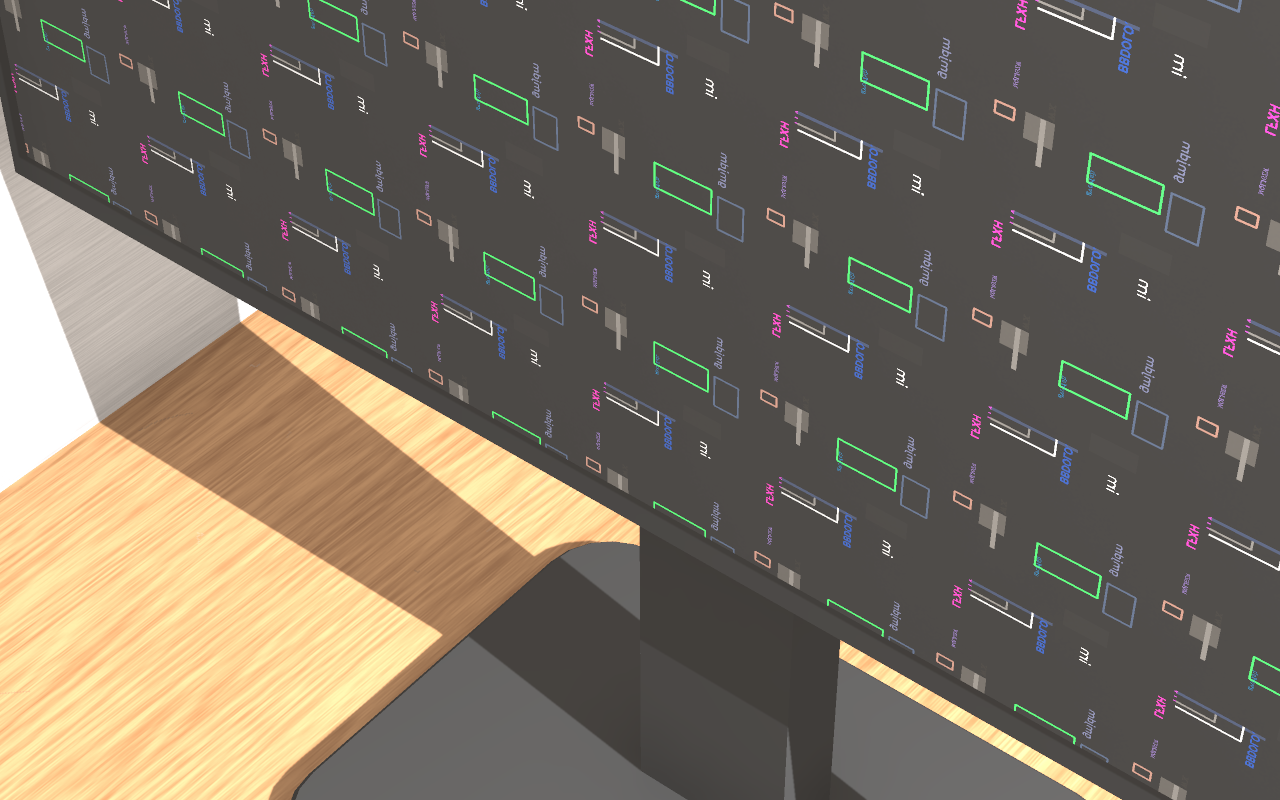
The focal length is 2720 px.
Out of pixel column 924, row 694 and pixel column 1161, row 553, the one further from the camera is pixel column 924, row 694.
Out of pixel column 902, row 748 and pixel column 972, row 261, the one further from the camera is pixel column 902, row 748.
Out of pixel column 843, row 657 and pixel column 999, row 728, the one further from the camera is pixel column 843, row 657.
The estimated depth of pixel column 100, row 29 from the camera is 0.804 m.
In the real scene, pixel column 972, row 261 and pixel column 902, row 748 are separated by 0.283 m, point to point.
